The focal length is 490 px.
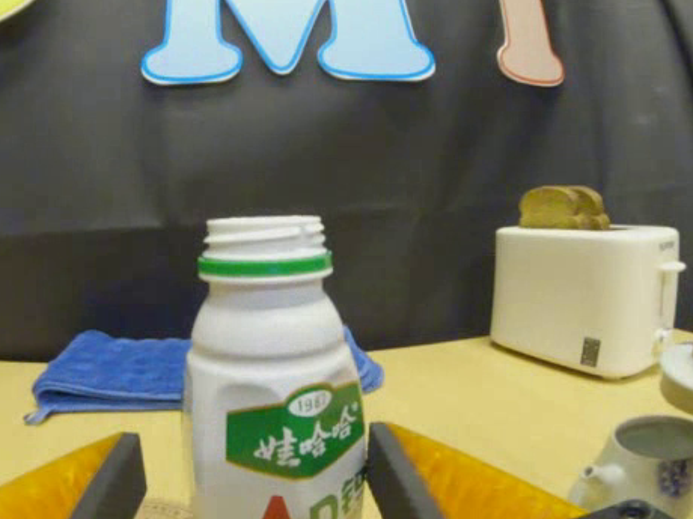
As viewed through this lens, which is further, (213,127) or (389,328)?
(389,328)

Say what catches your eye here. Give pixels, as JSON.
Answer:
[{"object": "water bottle", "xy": [274, 429]}]

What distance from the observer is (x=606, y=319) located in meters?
0.454

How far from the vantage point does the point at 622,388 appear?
43.4cm

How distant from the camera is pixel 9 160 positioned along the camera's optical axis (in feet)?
1.454

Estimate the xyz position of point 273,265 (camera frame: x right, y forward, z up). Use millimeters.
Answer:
(-18, 120, -2)

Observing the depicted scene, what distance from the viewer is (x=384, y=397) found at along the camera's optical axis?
45.3 centimetres

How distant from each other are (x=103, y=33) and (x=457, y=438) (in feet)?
2.006

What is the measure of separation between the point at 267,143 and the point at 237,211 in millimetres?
97

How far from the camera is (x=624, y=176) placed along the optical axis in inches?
28.77

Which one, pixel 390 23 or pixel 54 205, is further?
pixel 390 23

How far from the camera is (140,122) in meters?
0.488

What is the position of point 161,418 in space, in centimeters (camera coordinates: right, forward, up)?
(-16.2, 39.7, -17.1)

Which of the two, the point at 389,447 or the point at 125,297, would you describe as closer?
the point at 389,447

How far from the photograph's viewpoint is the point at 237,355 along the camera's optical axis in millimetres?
117

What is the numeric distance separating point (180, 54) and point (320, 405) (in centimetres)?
51.6

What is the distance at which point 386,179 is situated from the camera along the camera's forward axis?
588mm

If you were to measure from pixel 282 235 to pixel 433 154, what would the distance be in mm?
521
